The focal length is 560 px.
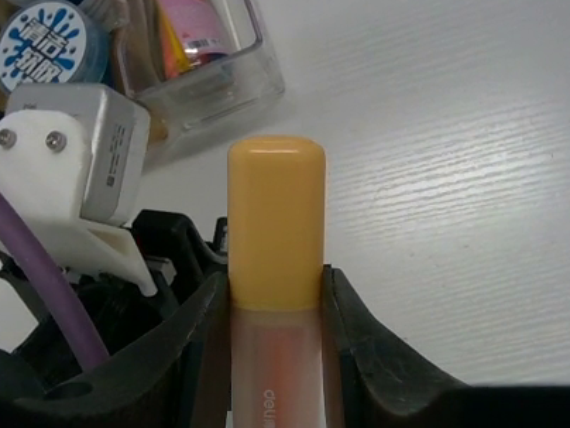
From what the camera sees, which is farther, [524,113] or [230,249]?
[524,113]

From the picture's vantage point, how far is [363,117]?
33.3 cm

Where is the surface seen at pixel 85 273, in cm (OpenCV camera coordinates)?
(-7.0, 2.1, 19.8)

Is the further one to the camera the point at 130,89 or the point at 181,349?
the point at 130,89

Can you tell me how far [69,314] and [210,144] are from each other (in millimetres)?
210

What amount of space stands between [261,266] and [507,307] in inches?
7.91

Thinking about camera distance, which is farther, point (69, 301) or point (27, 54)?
point (27, 54)

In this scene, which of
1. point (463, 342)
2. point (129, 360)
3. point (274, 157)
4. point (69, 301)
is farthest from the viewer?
point (463, 342)

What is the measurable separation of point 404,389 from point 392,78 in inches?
11.24

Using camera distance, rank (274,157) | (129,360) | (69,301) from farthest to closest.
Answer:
(69,301)
(274,157)
(129,360)

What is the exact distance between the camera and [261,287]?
0.134 m

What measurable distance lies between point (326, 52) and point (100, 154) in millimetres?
216

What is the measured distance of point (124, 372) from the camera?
8.3cm

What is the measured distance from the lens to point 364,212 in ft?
1.048

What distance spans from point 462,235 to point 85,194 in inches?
8.22

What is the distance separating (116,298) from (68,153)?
62 millimetres

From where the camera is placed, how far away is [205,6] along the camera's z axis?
1.095ft

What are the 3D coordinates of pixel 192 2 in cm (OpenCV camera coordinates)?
(-5.5, -12.6, 33.2)

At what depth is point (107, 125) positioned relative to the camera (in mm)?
168

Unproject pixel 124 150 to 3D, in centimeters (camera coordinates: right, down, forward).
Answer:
(-5.1, -2.0, 17.8)

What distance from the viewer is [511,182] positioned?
0.303 m

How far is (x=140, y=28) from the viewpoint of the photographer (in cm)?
33.4

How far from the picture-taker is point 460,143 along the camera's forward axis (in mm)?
314
